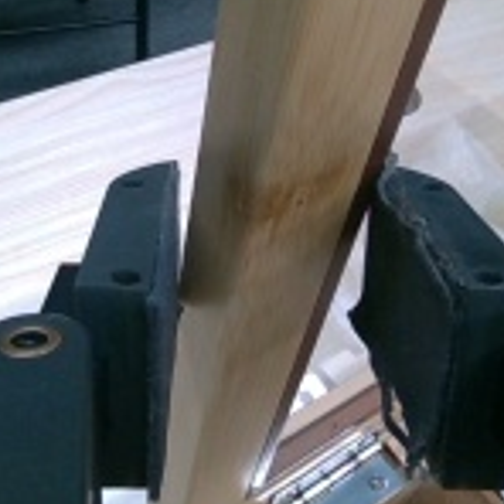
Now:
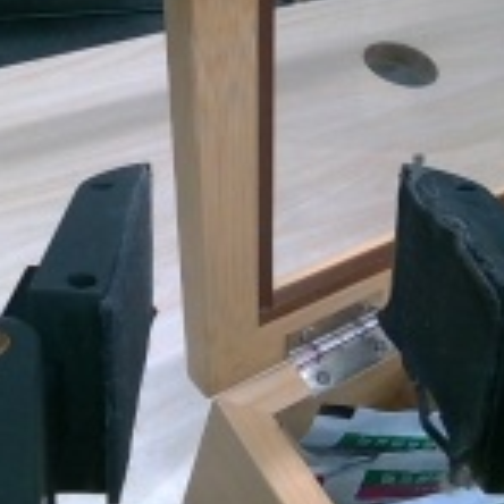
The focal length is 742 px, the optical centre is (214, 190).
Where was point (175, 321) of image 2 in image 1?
hidden
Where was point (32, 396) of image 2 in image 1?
on the gripper
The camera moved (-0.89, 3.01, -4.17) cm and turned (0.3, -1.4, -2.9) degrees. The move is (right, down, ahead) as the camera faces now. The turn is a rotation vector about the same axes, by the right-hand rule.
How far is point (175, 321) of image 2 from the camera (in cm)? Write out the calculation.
In image 1: hidden, so can't triangulate
Depth ~ 31.5 cm
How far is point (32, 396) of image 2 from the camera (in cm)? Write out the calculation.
In image 1: it moves with the camera, so can't triangulate
Depth ~ 6.4 cm
